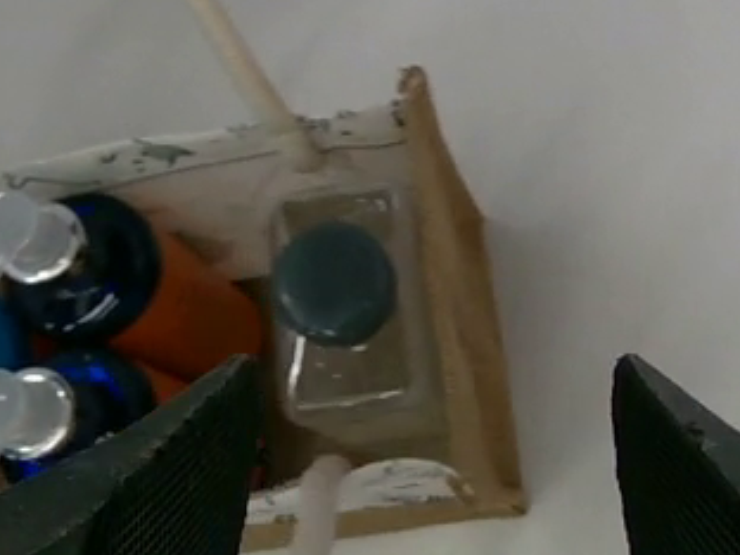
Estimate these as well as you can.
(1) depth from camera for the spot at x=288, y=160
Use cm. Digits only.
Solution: 32.3
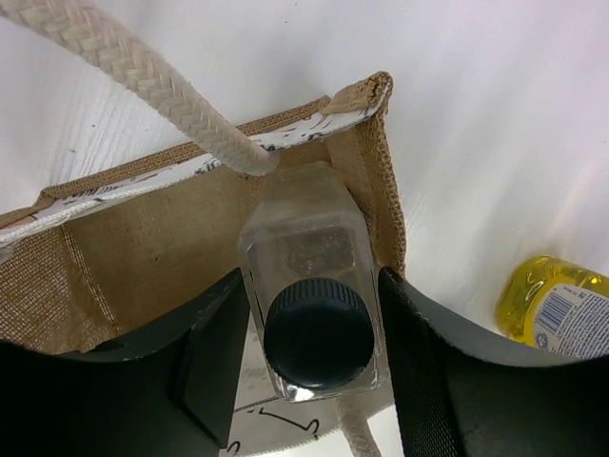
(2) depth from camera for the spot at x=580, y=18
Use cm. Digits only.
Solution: 26.6
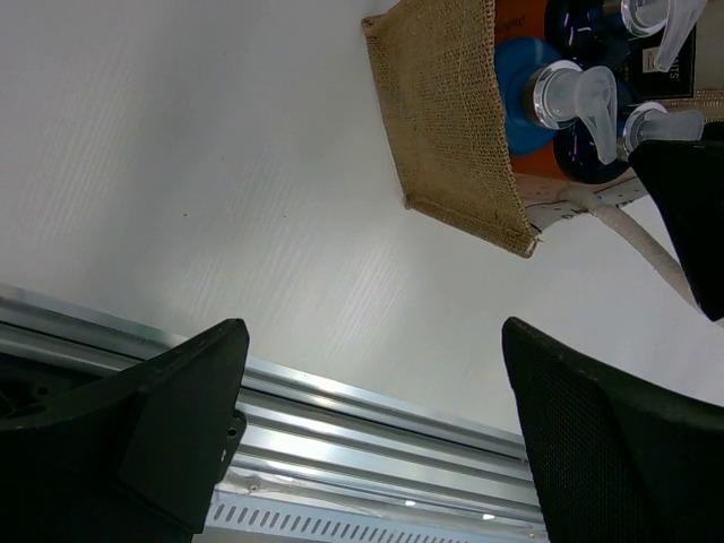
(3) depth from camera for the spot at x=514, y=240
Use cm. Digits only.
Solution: 22.2
